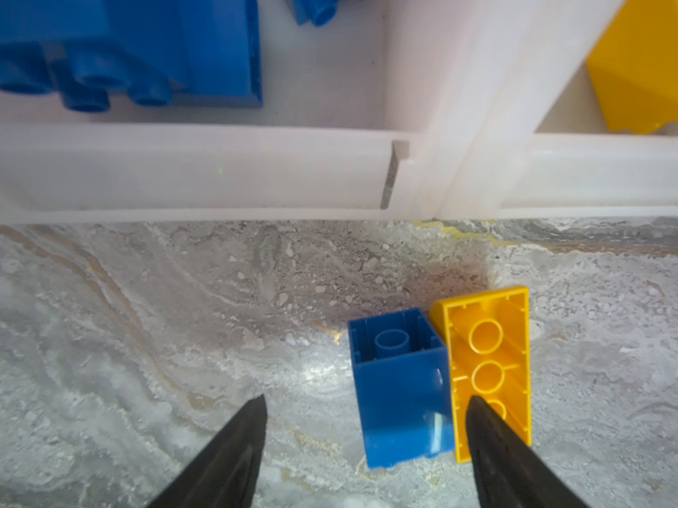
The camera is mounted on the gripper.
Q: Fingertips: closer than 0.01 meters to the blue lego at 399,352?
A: no
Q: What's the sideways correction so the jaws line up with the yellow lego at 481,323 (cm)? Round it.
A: right by 4 centimeters
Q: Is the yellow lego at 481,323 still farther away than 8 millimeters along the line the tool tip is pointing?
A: yes
